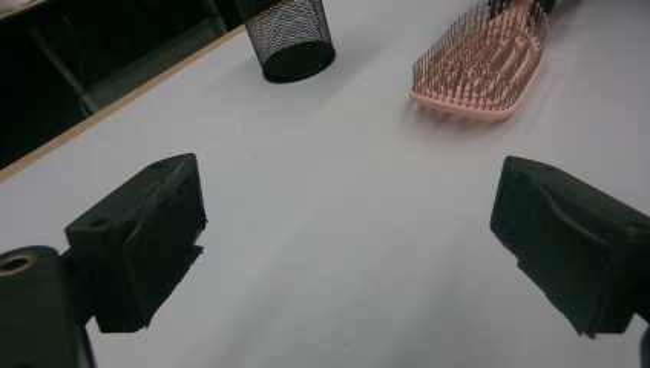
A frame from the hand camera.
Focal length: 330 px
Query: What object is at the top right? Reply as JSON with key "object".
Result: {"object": "hairbrush"}
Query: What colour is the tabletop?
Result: The tabletop is white.
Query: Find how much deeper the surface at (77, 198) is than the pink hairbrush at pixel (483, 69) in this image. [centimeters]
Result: Around 4.2cm, I think.
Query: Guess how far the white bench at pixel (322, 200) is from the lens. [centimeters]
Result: Estimated at 21.2cm.
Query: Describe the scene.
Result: A white tabletop is seen from a gripper-mounted camera, with the dark gripper fingers at the left and right. A black mesh holder and a pink hairbrush sit towards the far side of the table. The area between the fingers is empty.
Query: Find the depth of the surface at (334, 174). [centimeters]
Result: Around 22.7cm.
